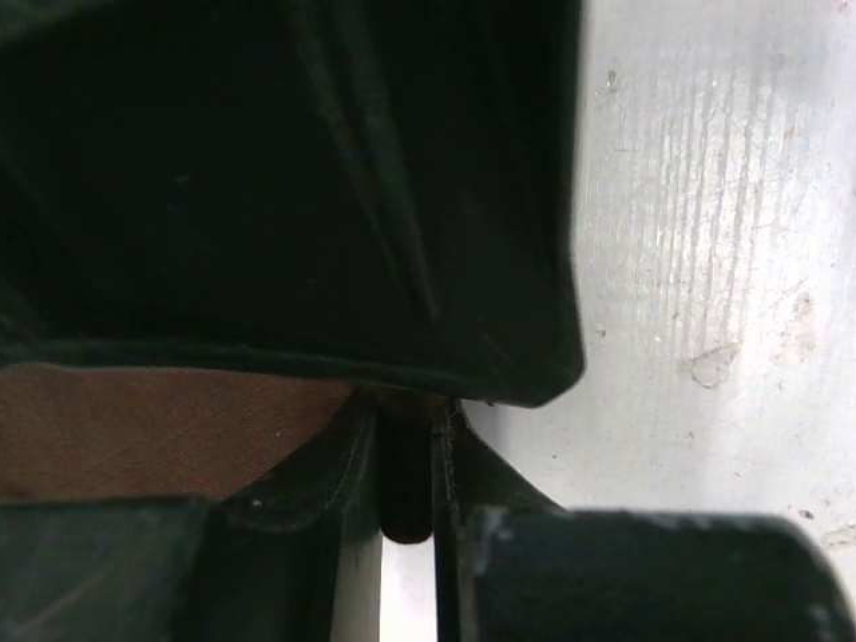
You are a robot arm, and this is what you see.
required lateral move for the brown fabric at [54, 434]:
left
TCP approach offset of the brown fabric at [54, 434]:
0.9 centimeters
